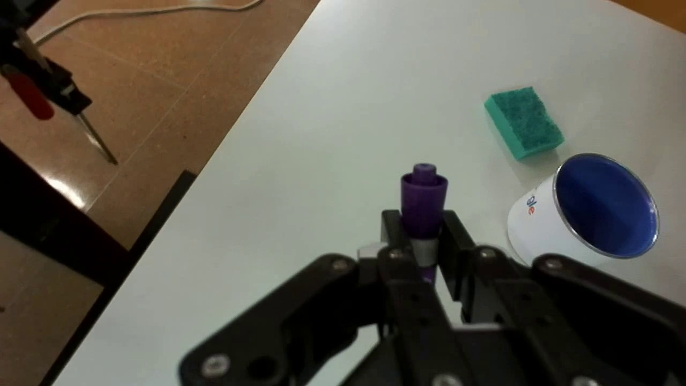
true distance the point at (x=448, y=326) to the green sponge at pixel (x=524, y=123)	443 millimeters
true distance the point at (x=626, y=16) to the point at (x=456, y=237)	711 millimeters
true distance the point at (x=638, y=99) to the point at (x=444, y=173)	346 millimeters
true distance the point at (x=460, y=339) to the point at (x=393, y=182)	337 millimeters
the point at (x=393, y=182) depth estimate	423 millimeters
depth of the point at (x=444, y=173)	440 millimeters
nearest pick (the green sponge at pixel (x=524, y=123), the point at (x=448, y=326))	The point at (x=448, y=326)
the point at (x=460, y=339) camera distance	90 millimeters
